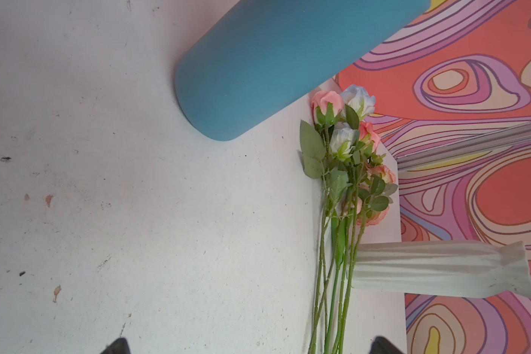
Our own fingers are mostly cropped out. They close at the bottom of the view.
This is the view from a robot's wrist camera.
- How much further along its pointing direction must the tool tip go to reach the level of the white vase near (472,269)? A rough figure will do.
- 9 inches.
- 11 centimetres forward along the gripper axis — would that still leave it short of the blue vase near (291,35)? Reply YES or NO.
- YES.
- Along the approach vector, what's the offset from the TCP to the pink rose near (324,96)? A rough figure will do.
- 17 inches.
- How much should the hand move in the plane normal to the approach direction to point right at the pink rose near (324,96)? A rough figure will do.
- Right: 5 inches, up: 2 inches.
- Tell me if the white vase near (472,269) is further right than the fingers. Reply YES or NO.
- YES.
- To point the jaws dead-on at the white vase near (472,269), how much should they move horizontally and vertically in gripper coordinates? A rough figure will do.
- Right: 12 inches, down: 5 inches.
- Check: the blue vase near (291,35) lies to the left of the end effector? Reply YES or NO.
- NO.
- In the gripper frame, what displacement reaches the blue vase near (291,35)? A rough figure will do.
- Right: 1 inch, up: 4 inches, forward: 6 inches.
